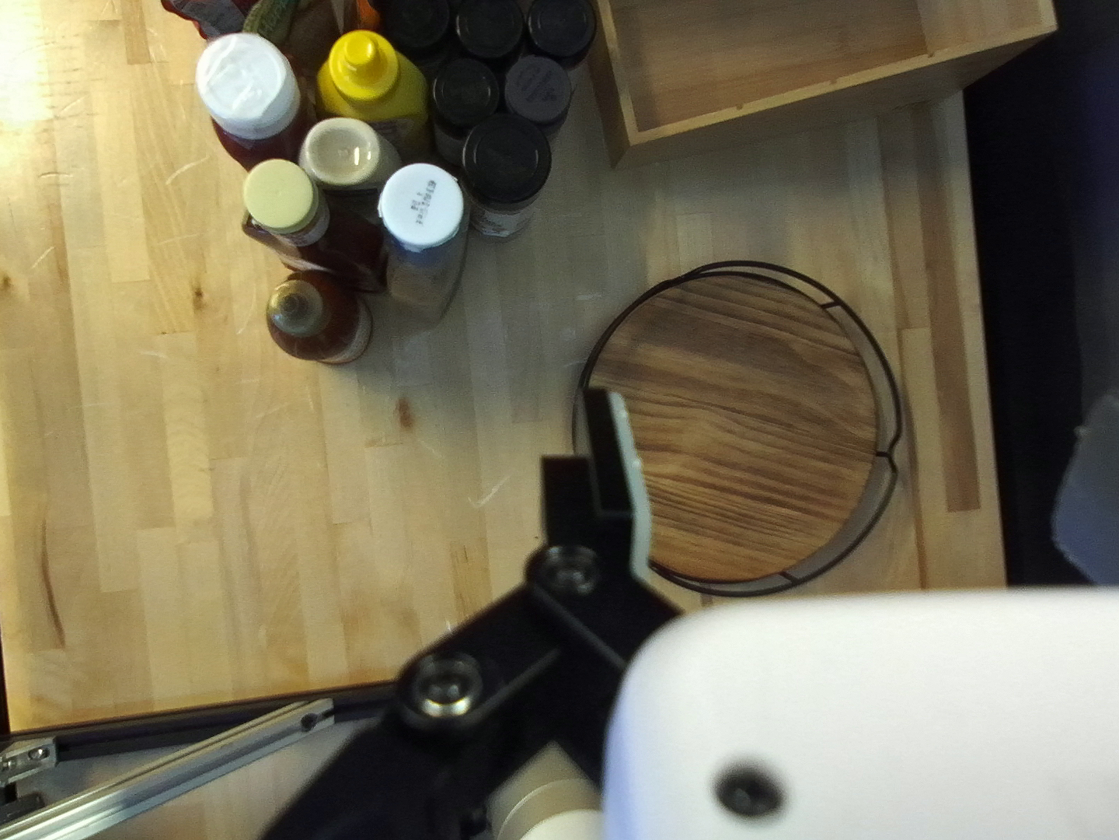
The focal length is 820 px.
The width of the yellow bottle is 4 cm.
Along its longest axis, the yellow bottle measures 7 cm.
